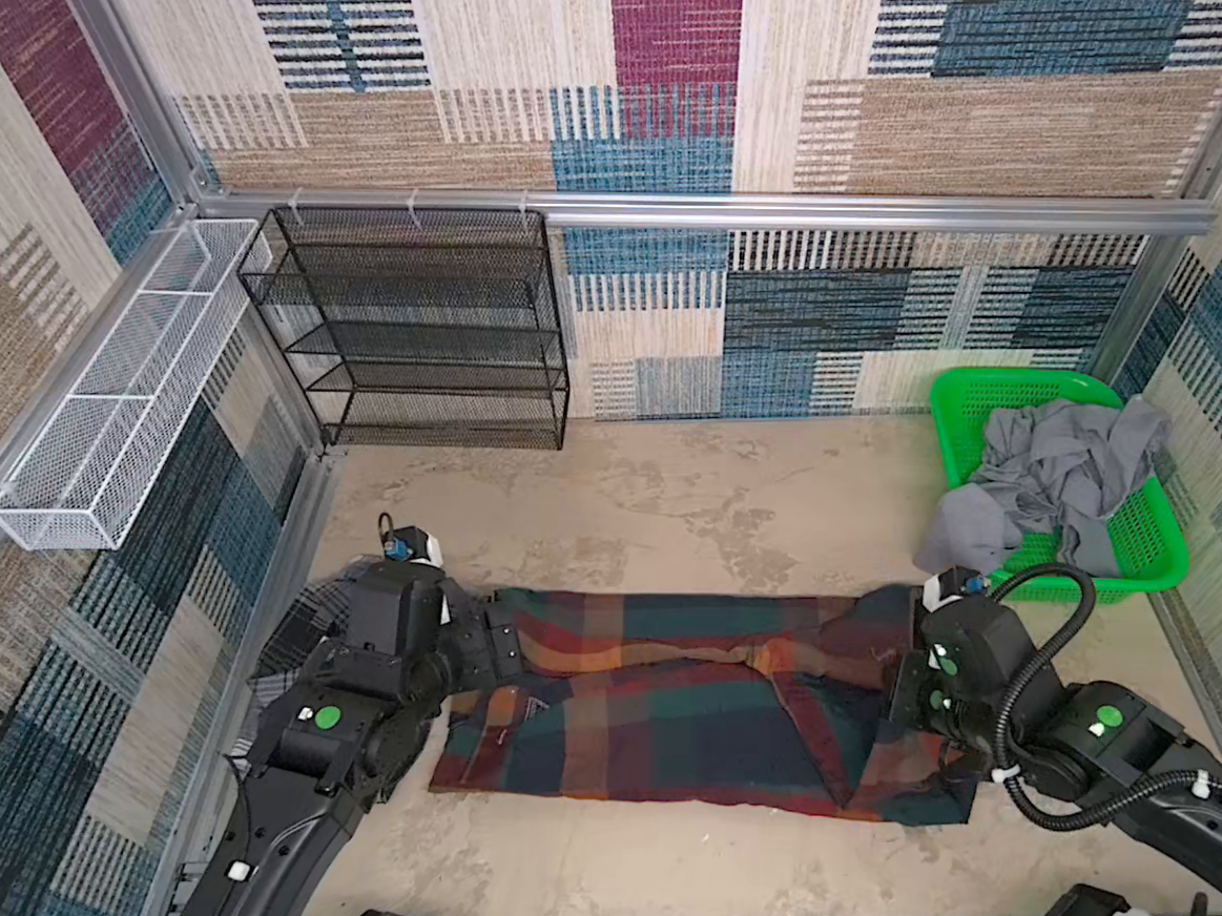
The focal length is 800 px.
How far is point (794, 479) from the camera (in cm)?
116.6
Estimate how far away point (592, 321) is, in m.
1.140
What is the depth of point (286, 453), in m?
1.201
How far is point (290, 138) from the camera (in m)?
0.910
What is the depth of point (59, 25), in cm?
75.6
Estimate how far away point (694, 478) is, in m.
1.175
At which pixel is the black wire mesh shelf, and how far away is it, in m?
(406, 327), 1.130 m
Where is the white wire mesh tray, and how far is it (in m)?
(87, 478), 0.717 m
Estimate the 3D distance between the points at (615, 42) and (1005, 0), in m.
0.402
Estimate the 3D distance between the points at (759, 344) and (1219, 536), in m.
0.638
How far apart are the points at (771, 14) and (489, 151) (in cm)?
34.7
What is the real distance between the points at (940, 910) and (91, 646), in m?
0.886
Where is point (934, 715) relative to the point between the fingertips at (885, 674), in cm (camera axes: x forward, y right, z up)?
-12.6, 0.7, -0.7
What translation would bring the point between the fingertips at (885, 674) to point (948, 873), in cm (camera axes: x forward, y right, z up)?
3.6, 7.5, -21.4
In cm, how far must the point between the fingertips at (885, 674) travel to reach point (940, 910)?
24.9
